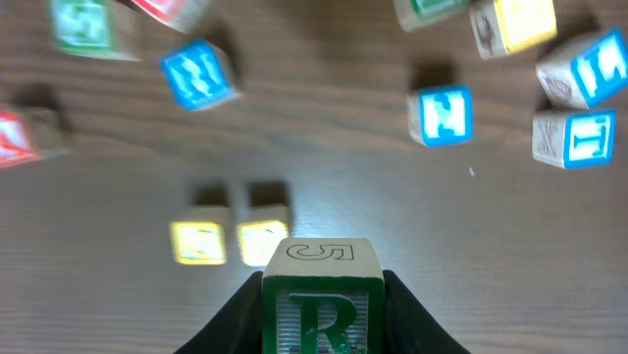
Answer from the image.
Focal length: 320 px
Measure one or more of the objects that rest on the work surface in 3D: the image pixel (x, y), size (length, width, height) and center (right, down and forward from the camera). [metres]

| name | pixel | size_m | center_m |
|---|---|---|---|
| blue letter block | [444, 115] | [0.034, 0.034, 0.030] | [0.077, -0.039, 0.202] |
| blue letter block | [567, 141] | [0.034, 0.033, 0.030] | [0.165, -0.026, 0.204] |
| yellow letter block | [198, 238] | [0.035, 0.033, 0.030] | [-0.076, 0.039, 0.225] |

